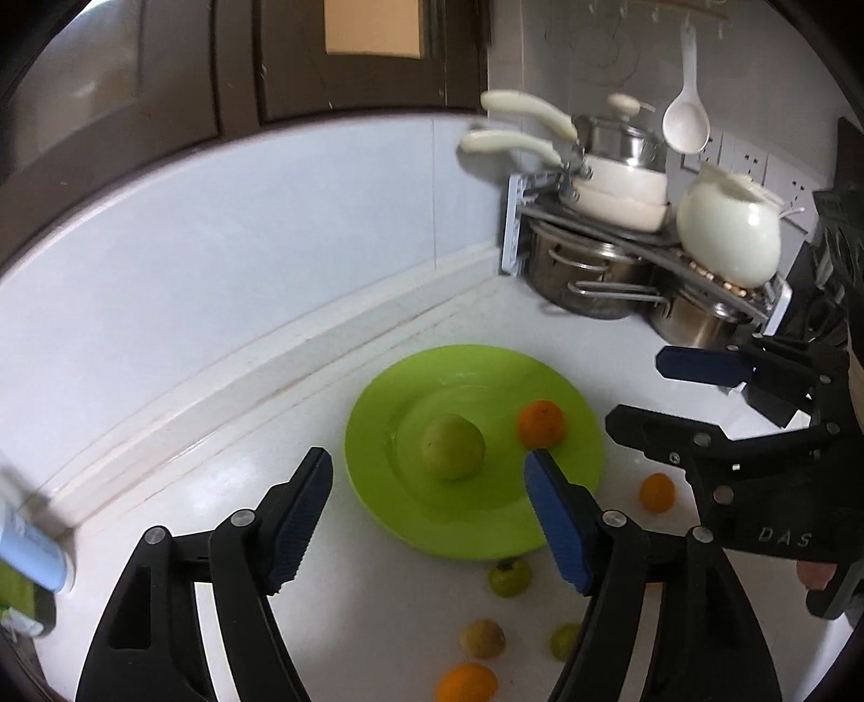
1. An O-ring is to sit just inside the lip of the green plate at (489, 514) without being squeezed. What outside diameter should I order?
199 mm
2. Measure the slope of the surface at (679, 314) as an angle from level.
86°
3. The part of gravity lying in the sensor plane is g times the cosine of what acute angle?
40°
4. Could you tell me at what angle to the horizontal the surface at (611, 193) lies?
74°
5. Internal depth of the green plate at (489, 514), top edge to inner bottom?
15 mm
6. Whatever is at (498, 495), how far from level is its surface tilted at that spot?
3°
